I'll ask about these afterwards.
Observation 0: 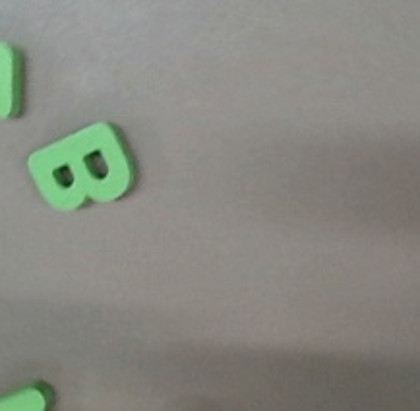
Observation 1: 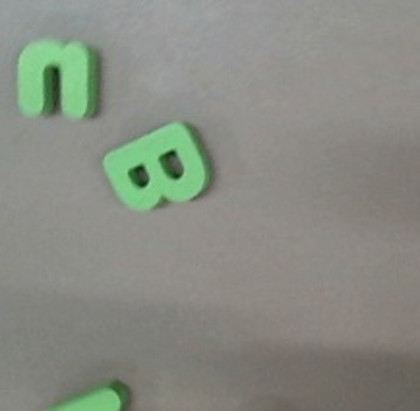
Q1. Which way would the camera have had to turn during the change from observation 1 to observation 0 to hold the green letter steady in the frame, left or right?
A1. Left.

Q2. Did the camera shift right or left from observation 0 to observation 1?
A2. Left.

